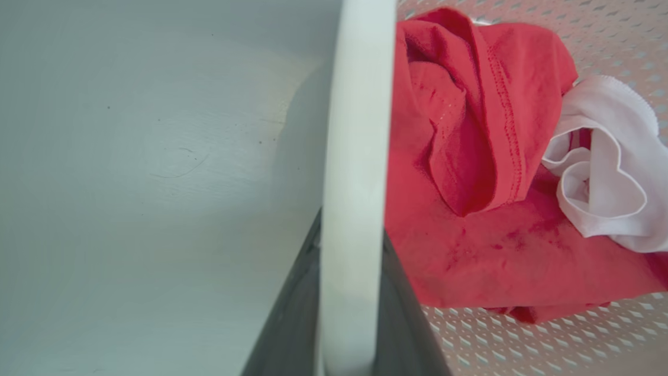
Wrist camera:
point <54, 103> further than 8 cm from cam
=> yes
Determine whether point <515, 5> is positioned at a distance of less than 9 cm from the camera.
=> no
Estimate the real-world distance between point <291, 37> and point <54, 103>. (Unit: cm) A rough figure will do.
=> about 16 cm
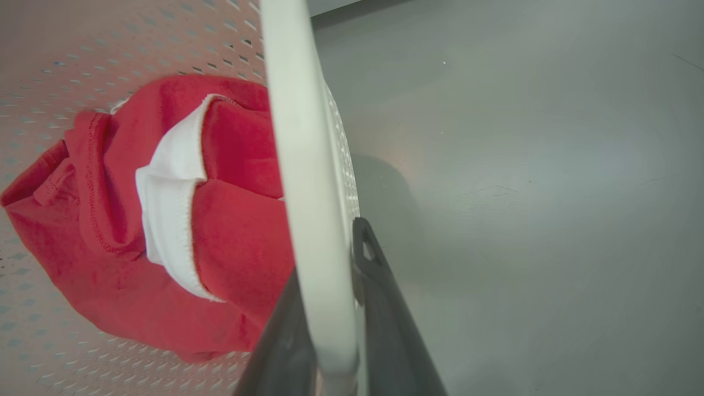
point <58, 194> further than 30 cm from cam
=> no
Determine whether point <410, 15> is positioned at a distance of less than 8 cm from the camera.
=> no
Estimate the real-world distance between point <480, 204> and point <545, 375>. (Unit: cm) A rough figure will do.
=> about 12 cm
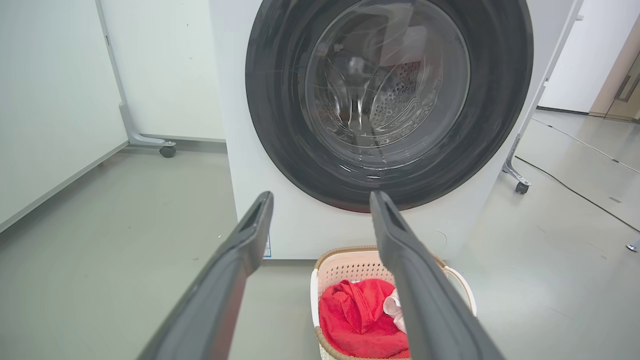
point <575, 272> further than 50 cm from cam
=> yes
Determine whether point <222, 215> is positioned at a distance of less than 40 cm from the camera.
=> no
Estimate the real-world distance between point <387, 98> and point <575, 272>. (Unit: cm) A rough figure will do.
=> about 93 cm
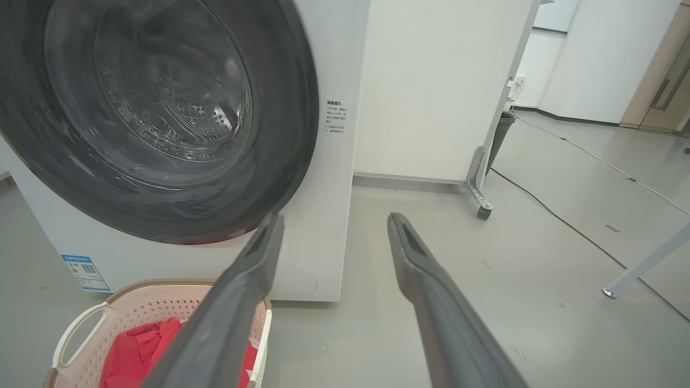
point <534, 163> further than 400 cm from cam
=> no
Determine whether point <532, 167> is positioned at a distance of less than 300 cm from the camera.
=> yes
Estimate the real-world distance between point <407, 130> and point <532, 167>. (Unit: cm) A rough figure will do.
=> about 113 cm
